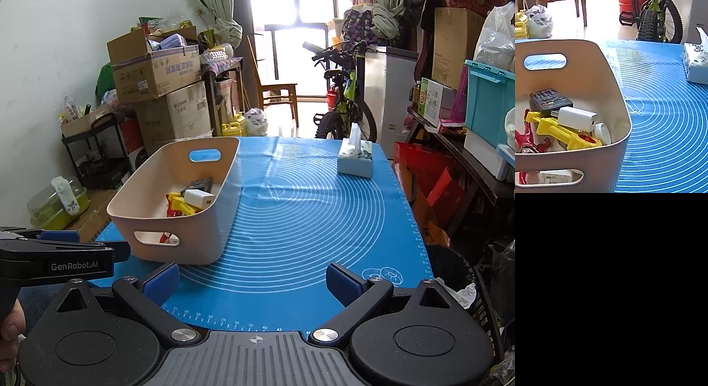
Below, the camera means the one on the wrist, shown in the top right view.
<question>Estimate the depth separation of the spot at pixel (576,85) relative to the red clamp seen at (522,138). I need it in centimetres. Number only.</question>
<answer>14.5</answer>
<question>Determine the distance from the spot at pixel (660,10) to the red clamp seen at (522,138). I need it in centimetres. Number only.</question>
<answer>102.8</answer>
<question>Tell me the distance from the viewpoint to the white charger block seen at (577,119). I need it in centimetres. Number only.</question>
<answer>35.9</answer>
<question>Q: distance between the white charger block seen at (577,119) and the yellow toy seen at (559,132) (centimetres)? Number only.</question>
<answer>3.1</answer>
